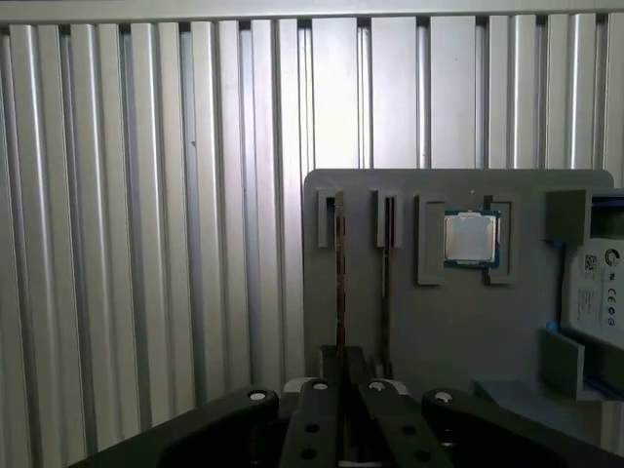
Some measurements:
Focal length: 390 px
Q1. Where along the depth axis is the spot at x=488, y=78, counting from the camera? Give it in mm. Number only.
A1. 255

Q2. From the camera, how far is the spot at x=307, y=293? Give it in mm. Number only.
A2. 260

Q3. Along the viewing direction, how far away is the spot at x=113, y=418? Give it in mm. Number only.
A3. 271

